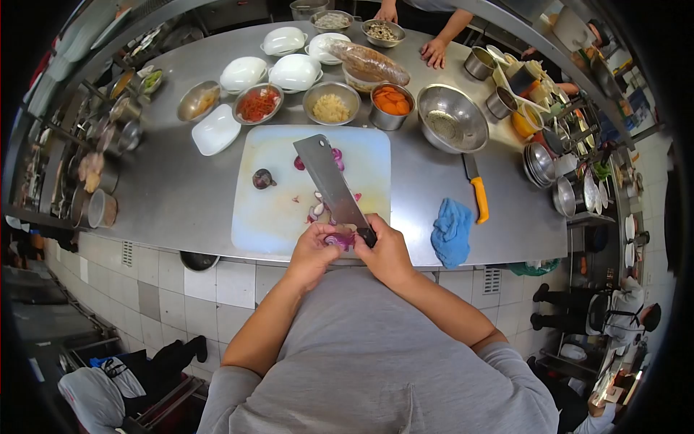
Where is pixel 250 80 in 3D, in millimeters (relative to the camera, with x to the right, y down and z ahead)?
(-296, -447, 566)

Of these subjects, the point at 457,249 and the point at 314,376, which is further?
the point at 457,249

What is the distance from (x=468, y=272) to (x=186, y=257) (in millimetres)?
2118

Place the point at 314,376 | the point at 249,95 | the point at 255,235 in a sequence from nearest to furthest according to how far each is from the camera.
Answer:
the point at 314,376 < the point at 255,235 < the point at 249,95

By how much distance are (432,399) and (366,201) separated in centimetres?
43.9

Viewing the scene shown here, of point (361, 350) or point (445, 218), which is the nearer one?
point (361, 350)

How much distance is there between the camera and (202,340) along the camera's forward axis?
126.1 cm

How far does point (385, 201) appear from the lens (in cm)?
53.8

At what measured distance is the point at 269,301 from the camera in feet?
1.164

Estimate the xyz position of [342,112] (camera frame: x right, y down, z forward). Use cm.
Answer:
(-0.1, -30.7, 58.3)

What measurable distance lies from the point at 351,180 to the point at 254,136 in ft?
0.969

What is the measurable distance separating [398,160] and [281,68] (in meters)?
0.466

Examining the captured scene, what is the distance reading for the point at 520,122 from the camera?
624mm

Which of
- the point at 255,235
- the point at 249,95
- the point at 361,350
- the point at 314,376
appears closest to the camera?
the point at 314,376

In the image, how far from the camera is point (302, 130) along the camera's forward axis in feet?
1.860

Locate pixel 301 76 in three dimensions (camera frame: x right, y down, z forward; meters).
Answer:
(-0.122, -0.428, 0.556)

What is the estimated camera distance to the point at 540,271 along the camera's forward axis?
0.959 m

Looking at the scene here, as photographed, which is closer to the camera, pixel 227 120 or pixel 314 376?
pixel 314 376

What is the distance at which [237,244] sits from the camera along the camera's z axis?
1.667 ft

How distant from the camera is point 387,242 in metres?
0.350

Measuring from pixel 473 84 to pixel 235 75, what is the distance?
0.946 metres

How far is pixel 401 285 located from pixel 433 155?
44.2 centimetres

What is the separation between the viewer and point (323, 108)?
0.593m
